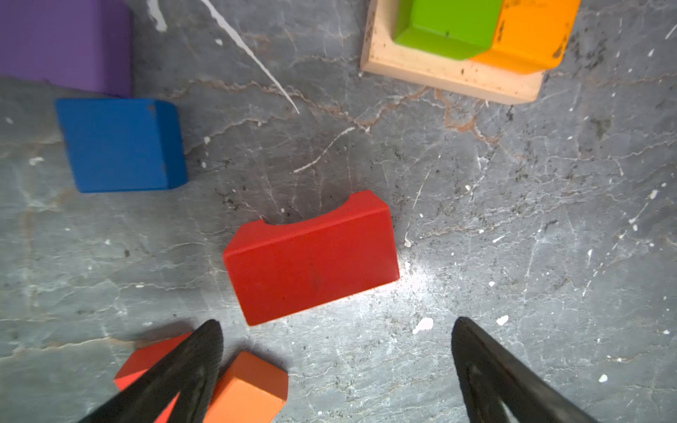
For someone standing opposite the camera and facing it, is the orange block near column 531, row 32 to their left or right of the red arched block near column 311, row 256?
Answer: left
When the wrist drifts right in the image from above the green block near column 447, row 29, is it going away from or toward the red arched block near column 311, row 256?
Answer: away from
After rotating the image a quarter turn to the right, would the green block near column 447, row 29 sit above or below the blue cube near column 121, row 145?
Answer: below
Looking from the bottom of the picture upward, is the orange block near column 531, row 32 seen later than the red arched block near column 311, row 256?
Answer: yes
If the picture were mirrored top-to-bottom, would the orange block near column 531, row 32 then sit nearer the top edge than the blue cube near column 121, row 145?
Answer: no
